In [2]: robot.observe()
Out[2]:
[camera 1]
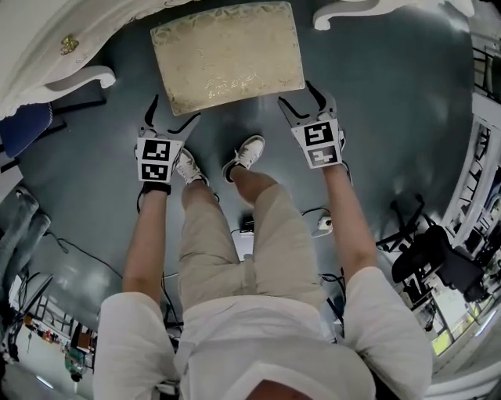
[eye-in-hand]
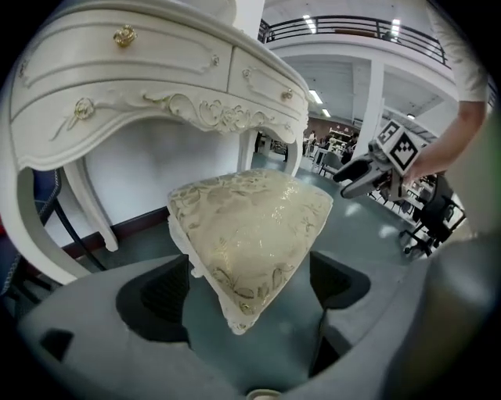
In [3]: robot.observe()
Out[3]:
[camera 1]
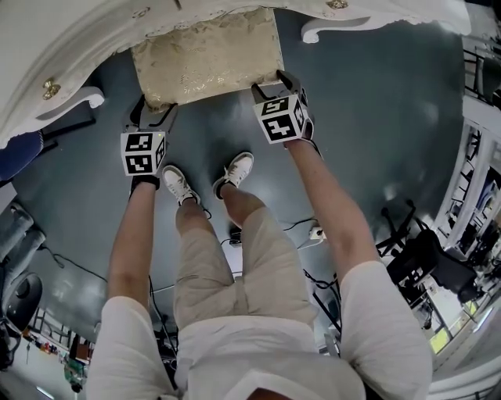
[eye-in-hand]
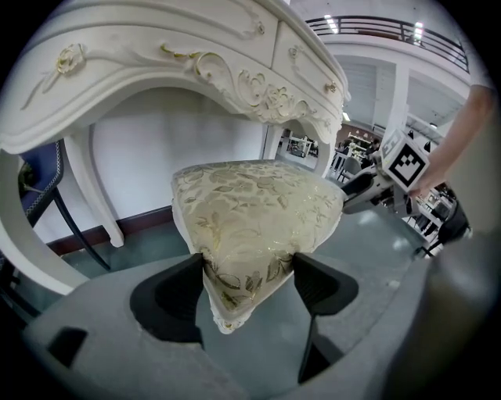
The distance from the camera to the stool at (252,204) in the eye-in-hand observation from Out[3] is 11.1 cm.
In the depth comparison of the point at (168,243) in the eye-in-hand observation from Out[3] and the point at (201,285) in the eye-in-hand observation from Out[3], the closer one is the point at (201,285) in the eye-in-hand observation from Out[3].
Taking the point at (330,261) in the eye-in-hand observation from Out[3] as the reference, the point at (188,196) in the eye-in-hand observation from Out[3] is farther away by 5.1 cm.
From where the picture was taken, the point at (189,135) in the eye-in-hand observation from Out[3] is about 45.1 cm away.
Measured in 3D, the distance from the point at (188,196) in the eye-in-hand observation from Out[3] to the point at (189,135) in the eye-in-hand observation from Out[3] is 47.9 cm.
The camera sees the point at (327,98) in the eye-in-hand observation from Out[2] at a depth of 327.9 cm.
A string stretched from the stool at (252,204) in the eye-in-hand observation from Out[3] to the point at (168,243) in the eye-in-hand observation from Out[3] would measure 53.8 cm.
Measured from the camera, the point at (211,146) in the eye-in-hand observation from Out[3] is 54.8 cm away.
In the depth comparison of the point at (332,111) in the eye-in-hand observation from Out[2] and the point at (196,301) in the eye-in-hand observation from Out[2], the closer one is the point at (196,301) in the eye-in-hand observation from Out[2].
